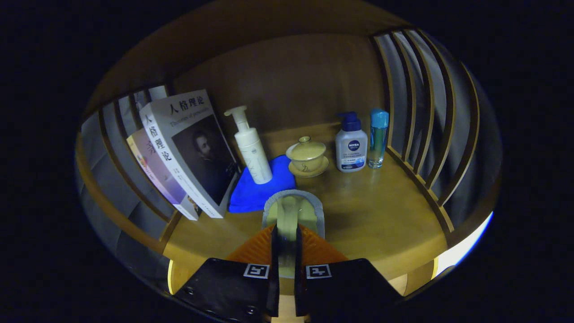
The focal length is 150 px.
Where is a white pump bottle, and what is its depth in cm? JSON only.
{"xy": [248, 139], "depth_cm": 24.3}
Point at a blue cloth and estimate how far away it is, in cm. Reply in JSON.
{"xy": [252, 194], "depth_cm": 26.1}
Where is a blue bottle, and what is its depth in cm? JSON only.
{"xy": [379, 115], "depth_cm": 20.5}
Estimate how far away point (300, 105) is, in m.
0.291
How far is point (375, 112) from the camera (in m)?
0.210
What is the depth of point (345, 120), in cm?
23.1
